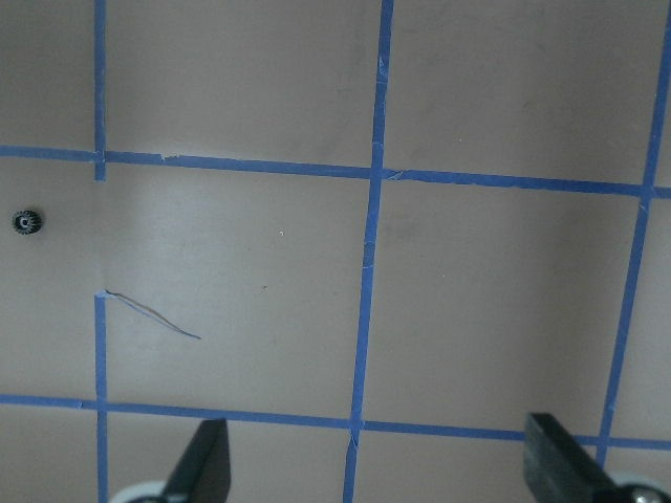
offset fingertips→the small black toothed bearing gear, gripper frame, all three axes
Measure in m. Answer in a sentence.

The move that takes the tool tip to the small black toothed bearing gear, in its own frame, is 0.294 m left, 0.052 m up and 0.286 m forward.

